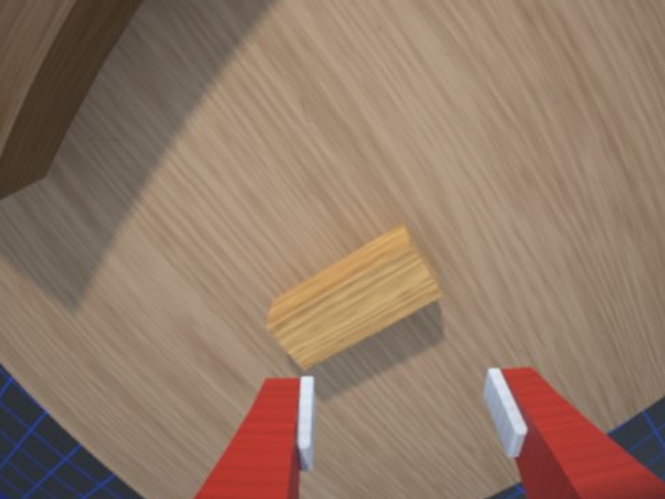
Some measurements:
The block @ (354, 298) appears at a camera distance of 20 centimetres.
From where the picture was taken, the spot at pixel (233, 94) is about 19 centimetres away.
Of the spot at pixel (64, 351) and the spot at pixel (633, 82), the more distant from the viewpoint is the spot at pixel (64, 351).
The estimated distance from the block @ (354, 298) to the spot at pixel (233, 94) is 10 centimetres.
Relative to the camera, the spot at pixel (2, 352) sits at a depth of 25 centimetres.
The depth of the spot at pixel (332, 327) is 20 centimetres.
